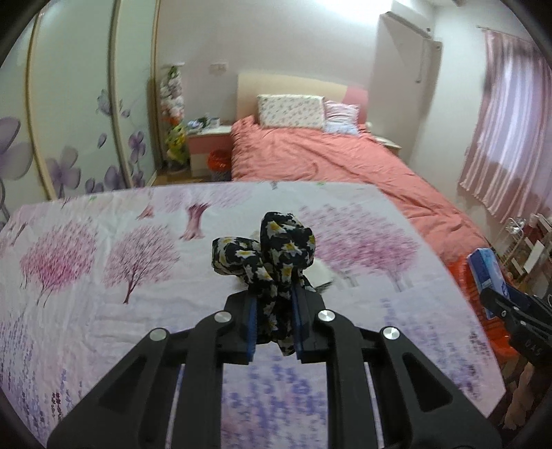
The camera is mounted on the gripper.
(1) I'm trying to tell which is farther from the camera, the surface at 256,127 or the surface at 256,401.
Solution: The surface at 256,127 is more distant.
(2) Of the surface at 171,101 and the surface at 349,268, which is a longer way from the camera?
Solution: Looks like the surface at 171,101.
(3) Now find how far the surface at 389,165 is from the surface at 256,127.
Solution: Roughly 117.0 cm in a straight line.
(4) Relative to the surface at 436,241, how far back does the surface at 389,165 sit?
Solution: By about 69.1 cm.
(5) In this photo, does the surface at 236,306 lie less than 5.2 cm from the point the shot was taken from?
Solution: No.
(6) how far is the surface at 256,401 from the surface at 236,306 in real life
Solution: They're about 14.0 cm apart.
